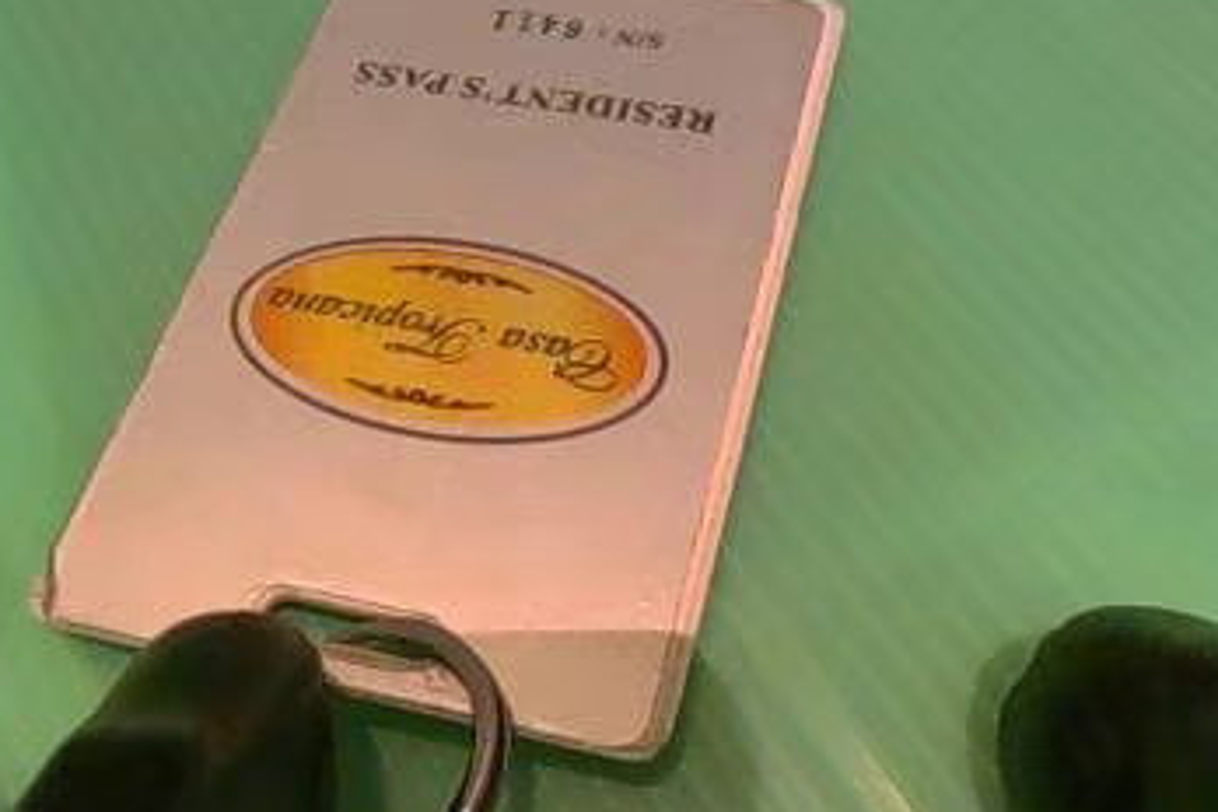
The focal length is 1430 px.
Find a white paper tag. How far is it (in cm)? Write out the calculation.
Position in the image: (453, 379)
Edges: (203, 257), (755, 388)
Size in pixels = √((755 − 203)² + (388 − 257)²) = 567 px
Actual size ≈ 5.3 cm
Distance from the camera = focal length × actual size / size in pixels = 1430 × 5.3 / 567 = 13.4 cm
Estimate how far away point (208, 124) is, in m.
0.145
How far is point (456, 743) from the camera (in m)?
0.112
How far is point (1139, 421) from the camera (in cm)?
11.9
